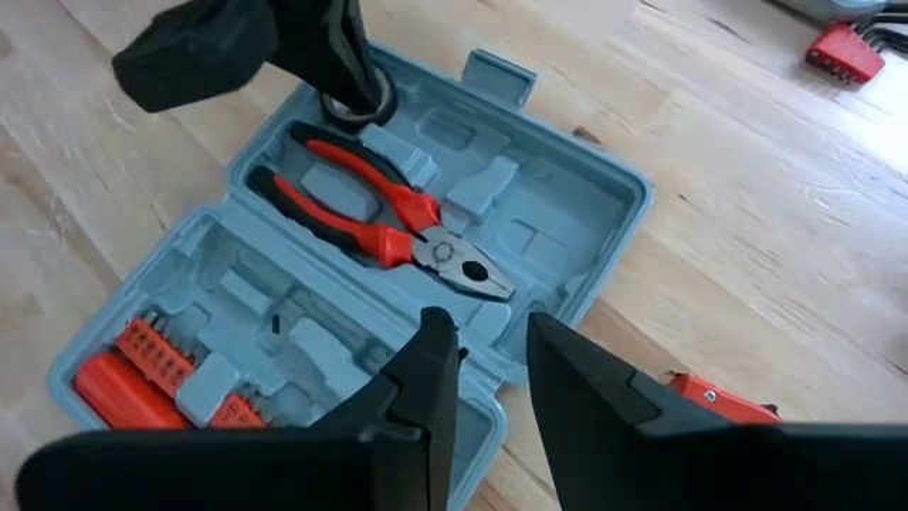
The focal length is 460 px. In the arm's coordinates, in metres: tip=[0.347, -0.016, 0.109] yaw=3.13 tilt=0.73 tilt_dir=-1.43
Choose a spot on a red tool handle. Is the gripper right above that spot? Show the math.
Red tool handle: pixel (376, 240)
Where the gripper would land: (507, 380)
Error right in the picture ≈ -0.064 m
Error up in the picture ≈ 0.069 m
Picture right, in the arm's axes = (cos(yaw), sin(yaw)) = (cos(3.13), sin(3.13)) = (-1.000, 0.012)
Picture up, in the arm's axes = (-sin(yaw), cos(yaw)) = (-0.012, -1.000)
Move = error right × picture right + error up × picture up = -0.064 × (-1.000, 0.012) + 0.069 × (-0.012, -1.000) = (0.063, -0.070) m
New position = tip + move = (0.347, -0.016) + (0.063, -0.070) = (0.410, -0.086) m
Distance to move = √(0.063² + (-0.070)²) = 0.094 m
Lined up (within 0.02 m)? 0.094 ≥ 0.02, so no
